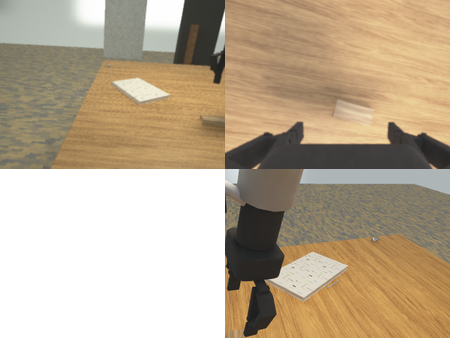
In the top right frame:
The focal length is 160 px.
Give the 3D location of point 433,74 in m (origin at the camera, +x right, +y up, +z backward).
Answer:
(0.185, 0.018, -0.305)

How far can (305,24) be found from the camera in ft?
0.93

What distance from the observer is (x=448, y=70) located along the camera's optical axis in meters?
0.31

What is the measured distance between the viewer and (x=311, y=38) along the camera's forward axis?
284 mm

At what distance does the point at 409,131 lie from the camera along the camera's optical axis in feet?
0.95

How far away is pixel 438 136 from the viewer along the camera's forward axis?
11.59 inches

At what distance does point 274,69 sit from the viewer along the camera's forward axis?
27.1 centimetres

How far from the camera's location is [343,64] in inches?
11.25

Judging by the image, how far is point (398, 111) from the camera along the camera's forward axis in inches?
11.40

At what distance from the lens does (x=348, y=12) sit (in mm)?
296

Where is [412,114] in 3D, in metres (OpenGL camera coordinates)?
(0.141, -0.058, -0.292)

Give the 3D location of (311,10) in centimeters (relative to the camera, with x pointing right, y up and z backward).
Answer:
(-4.0, 12.0, -28.8)
